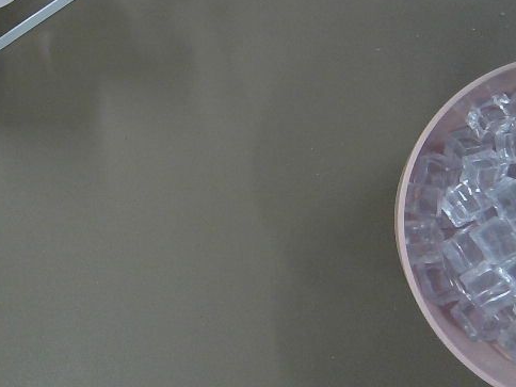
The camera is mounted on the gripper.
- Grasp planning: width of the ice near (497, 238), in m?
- Approx. 0.02 m.
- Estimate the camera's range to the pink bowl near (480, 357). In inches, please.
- Approx. 12 in.
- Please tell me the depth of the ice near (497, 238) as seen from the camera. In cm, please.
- Approx. 31 cm.
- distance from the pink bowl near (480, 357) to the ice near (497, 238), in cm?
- Approx. 7 cm.
